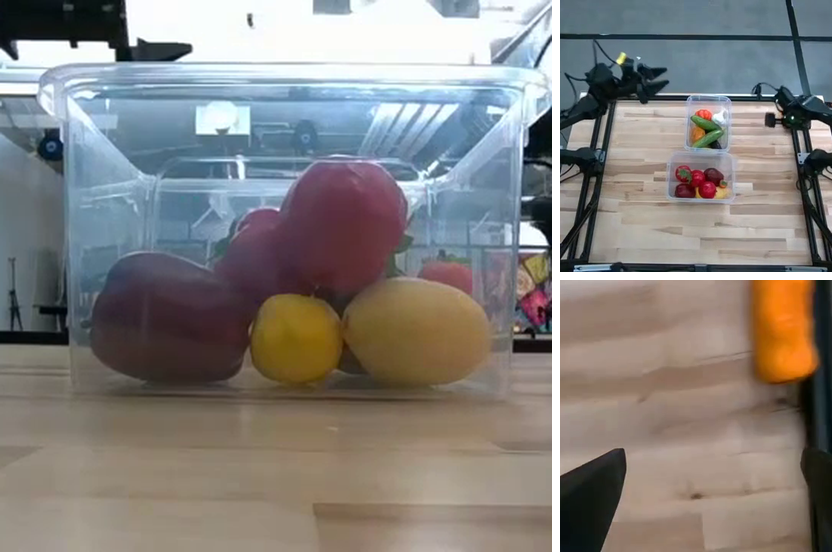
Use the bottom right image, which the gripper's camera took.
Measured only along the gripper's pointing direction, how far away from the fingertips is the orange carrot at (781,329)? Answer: around 0.075 m
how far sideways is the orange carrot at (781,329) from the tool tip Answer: right by 0.045 m
